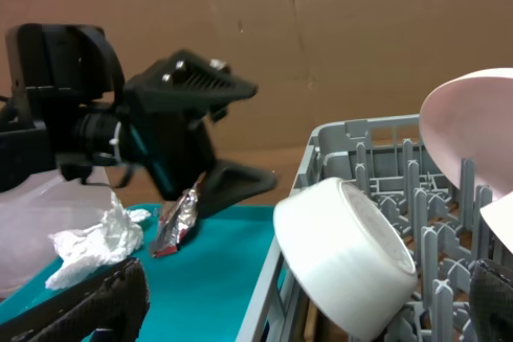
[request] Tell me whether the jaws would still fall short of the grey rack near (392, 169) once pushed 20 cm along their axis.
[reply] yes
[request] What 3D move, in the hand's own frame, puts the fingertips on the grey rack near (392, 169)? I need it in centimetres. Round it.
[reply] right by 11, down by 14, forward by 33
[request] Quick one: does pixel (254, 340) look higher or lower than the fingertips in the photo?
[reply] lower
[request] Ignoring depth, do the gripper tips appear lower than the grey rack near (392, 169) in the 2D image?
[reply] yes
